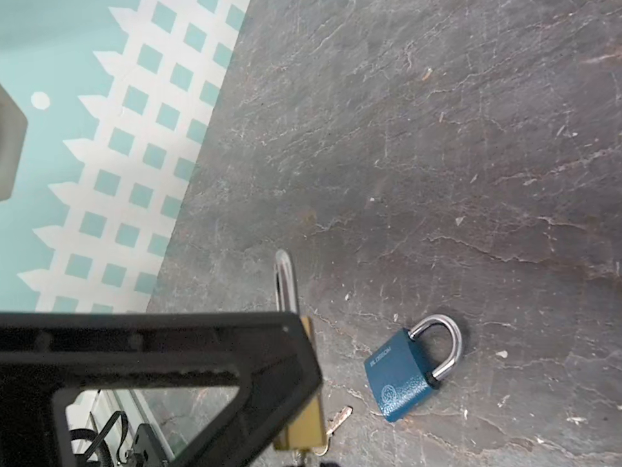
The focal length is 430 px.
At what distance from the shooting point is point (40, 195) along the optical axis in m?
0.59

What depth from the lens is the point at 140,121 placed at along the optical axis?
2.125 feet

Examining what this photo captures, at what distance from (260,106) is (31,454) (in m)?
0.45

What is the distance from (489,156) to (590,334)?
106 millimetres

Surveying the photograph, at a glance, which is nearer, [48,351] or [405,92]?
[48,351]

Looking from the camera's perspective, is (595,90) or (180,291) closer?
(595,90)

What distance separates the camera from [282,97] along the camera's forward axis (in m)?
0.47

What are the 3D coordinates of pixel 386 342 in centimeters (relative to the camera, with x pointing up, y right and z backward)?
(-6.1, 4.4, -25.6)

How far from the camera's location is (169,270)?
0.59 meters

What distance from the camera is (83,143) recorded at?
61.2 centimetres

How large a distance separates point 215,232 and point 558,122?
372 mm

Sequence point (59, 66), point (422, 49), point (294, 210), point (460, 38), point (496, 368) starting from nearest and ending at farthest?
point (496, 368)
point (460, 38)
point (422, 49)
point (294, 210)
point (59, 66)

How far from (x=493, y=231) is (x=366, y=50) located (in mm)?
206

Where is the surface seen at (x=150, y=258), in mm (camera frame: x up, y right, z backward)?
(-38, -255, -687)

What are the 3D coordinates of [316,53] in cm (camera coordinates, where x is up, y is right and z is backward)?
(16.8, 0.5, -43.9)

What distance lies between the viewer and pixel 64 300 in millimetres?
627

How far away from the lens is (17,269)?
589 mm

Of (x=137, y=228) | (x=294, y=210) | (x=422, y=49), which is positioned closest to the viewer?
(x=422, y=49)

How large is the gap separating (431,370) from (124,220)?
0.55 metres

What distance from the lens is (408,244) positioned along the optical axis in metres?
0.28

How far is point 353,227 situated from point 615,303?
17.5cm

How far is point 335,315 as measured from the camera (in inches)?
12.34
